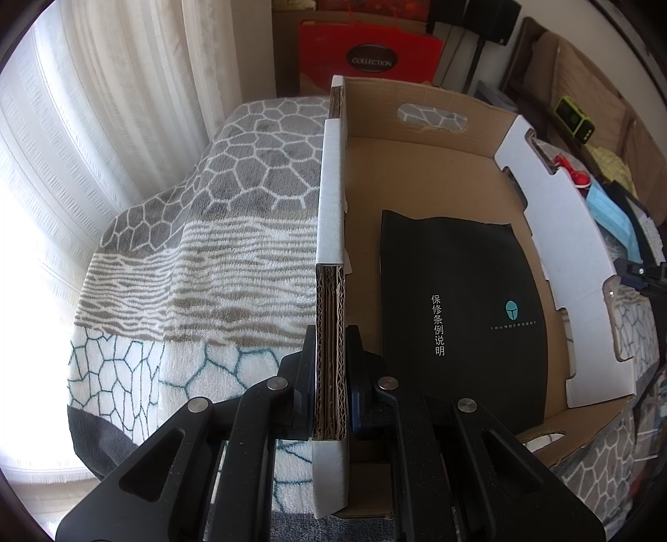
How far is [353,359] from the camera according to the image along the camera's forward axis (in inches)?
3.47

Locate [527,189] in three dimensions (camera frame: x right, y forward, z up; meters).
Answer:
(0.170, 0.169, 0.069)

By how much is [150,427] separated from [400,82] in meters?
0.347

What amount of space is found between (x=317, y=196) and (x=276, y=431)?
15.3 centimetres

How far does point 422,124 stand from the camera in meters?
0.192

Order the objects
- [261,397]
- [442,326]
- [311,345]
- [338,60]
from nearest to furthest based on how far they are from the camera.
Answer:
[261,397], [311,345], [442,326], [338,60]

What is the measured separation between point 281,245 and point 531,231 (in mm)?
201

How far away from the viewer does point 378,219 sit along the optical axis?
6.54 inches

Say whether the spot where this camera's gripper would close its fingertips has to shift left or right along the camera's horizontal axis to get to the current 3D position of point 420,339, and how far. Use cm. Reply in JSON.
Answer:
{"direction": "right", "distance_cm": 4.7}

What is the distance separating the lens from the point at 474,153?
0.679 ft

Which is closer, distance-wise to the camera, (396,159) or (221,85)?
(396,159)

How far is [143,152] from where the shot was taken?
242 millimetres

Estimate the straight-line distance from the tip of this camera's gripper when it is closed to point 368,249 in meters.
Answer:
0.057

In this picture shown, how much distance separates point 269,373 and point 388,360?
2.43 inches

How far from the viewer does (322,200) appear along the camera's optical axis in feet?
0.313

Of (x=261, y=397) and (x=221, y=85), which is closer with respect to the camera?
(x=261, y=397)

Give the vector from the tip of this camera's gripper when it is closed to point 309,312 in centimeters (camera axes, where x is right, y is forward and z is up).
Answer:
(-1.2, 1.0, 1.1)

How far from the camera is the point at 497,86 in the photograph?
74.3 cm

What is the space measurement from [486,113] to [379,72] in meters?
0.426

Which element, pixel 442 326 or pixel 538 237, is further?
pixel 538 237

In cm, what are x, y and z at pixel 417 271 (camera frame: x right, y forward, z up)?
(4.9, 14.3, -0.1)

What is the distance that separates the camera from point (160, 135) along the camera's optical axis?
242 mm

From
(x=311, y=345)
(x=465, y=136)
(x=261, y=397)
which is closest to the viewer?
(x=261, y=397)

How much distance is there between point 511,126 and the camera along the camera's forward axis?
0.173 metres

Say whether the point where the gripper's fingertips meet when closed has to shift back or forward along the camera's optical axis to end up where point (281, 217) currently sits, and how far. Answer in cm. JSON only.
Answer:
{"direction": "forward", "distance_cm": 3.9}

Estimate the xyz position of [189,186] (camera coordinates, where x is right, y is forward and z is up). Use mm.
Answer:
(-170, 262, 99)

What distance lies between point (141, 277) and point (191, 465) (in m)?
0.227
